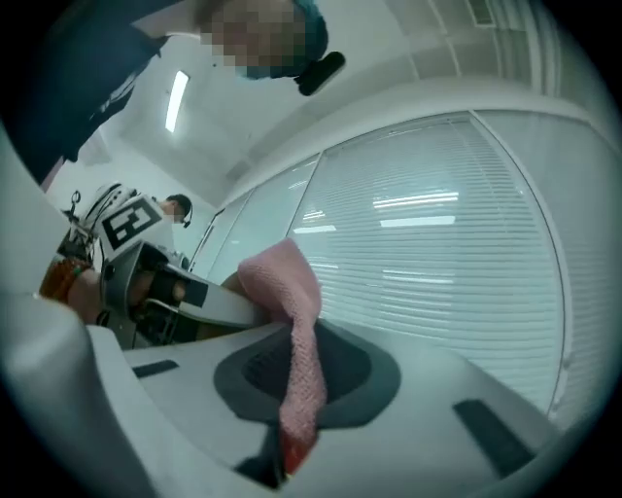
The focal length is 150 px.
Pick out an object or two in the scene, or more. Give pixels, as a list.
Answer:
- cloth (296,341)

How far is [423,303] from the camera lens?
0.630 ft

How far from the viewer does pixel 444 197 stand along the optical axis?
9.41 inches
